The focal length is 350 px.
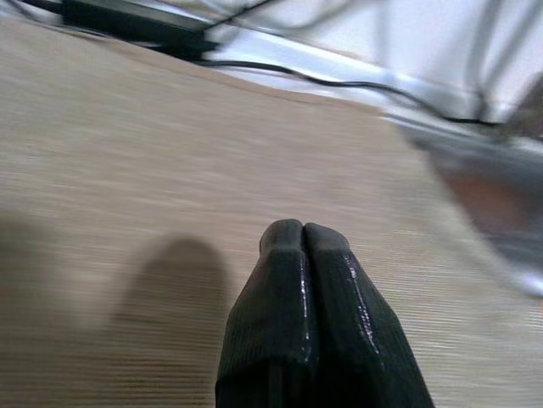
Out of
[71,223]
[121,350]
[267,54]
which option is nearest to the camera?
[121,350]

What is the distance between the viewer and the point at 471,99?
0.47 m

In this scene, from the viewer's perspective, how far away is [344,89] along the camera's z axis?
16.55 inches

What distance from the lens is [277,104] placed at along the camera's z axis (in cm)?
31.4

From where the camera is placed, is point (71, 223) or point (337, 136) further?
point (337, 136)

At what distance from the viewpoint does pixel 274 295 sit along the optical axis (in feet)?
0.21

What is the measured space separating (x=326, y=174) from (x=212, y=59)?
0.21 meters

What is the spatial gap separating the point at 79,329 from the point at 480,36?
521 mm

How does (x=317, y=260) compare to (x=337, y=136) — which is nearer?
(x=317, y=260)

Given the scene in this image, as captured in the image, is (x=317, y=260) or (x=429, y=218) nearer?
(x=317, y=260)

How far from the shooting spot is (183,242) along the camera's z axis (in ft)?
0.47

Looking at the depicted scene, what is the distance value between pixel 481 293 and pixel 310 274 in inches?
5.59

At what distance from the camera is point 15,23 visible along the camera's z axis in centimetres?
25.4

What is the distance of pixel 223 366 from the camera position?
0.06 metres

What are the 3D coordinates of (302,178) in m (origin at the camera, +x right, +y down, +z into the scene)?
(0.018, -0.017, 0.218)

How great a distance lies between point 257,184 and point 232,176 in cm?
1.5

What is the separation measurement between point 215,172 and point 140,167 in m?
0.04

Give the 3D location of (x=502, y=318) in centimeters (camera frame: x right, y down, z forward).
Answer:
(10.9, 5.4, 16.1)

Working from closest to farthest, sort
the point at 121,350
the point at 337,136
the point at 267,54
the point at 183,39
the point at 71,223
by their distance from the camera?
the point at 121,350, the point at 71,223, the point at 337,136, the point at 183,39, the point at 267,54

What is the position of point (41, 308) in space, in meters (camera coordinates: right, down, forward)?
(-0.073, 0.033, 0.107)

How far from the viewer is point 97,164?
0.565 feet

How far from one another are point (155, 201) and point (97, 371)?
81 millimetres

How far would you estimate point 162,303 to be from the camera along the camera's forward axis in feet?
0.39
